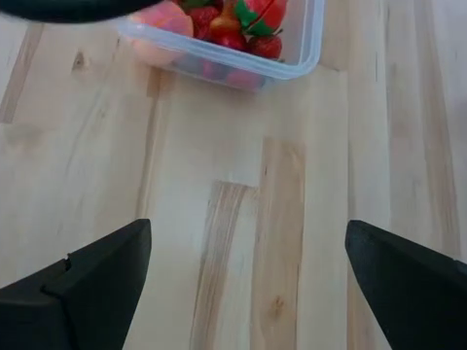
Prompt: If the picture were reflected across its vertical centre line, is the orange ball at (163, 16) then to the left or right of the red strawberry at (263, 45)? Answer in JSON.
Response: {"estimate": "right"}

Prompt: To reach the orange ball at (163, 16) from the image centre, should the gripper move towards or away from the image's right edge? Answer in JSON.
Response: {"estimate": "away from"}

